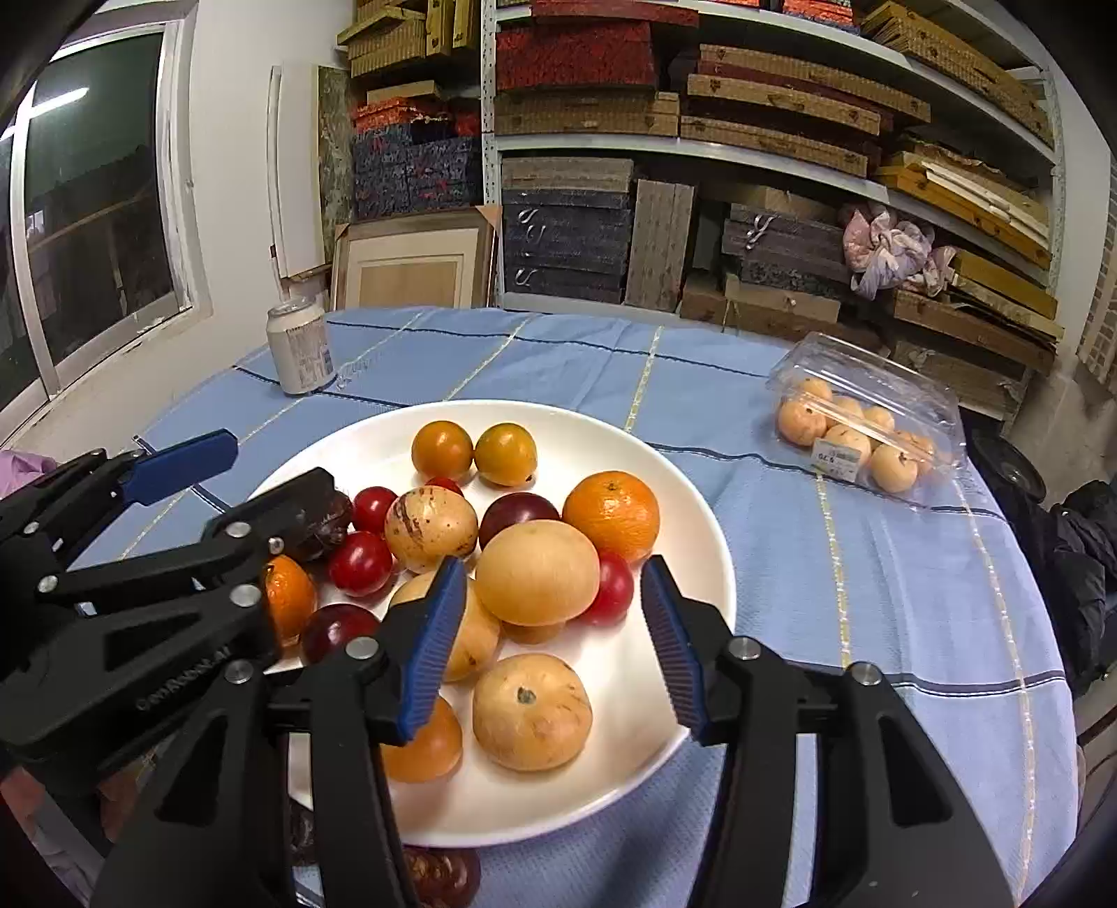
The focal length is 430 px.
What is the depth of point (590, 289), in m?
1.247
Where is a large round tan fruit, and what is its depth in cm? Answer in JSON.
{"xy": [533, 716], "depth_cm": 12.3}
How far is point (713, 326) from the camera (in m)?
1.144
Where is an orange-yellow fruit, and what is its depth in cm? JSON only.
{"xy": [611, 506], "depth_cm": 19.8}
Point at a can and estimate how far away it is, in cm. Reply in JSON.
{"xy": [297, 326], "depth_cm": 34.6}
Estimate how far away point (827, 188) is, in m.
0.892
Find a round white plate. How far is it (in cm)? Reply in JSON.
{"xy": [486, 805], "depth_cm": 11.0}
